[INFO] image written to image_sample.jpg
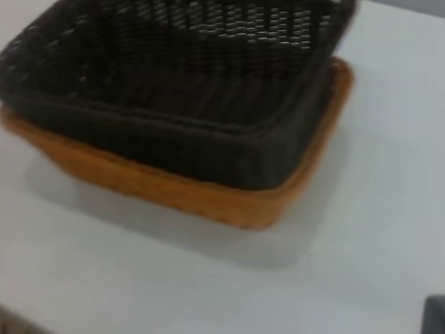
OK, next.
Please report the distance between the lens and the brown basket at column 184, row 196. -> About 0.471 metres
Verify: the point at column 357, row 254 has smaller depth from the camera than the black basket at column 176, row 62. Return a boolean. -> True
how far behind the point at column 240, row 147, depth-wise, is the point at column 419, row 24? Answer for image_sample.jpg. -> About 0.293 metres
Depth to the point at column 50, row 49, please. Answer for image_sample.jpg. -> About 0.550 metres
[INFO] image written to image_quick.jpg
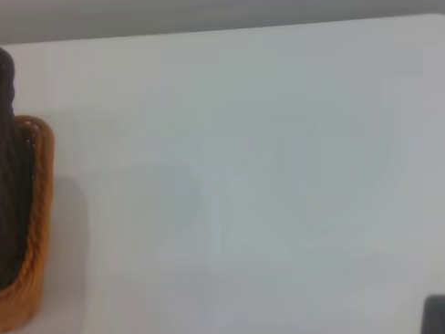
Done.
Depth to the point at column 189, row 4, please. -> About 0.741 metres
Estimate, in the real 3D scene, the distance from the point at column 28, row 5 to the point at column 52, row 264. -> About 0.392 metres
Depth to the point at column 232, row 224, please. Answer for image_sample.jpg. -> About 0.491 metres
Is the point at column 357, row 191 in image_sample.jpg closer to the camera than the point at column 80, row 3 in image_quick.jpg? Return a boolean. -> True
